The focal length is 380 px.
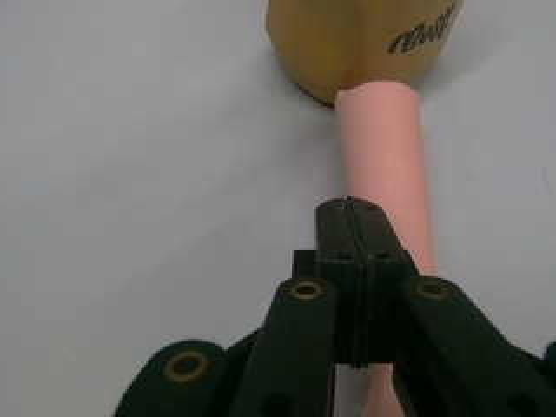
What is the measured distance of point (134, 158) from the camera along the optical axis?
16.4 cm

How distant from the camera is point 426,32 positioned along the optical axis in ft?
0.47

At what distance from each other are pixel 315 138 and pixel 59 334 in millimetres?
120

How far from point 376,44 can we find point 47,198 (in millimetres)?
142

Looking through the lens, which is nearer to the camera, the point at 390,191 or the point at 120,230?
the point at 390,191

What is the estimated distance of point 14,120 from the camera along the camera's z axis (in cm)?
17.7

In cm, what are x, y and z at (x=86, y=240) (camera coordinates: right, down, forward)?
(-7.2, 1.2, 14.8)

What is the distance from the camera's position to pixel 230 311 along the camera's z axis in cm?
13.2

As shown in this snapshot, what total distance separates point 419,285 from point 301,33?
11.8 cm

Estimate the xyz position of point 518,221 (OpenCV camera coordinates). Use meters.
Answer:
(0.094, 0.005, 0.140)

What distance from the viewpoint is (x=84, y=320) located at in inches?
5.29

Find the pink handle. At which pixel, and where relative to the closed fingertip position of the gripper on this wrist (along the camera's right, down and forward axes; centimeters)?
(381, 148), offset (1.5, -2.7, 0.8)

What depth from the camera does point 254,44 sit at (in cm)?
19.2

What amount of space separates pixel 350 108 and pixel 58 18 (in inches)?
6.90

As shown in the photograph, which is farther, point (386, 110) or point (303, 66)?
point (303, 66)

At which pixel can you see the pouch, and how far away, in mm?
(355, 44), 139 mm

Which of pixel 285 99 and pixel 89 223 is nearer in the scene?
pixel 89 223

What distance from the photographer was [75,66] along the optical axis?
0.19 metres

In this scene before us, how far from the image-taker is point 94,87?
18.4 centimetres
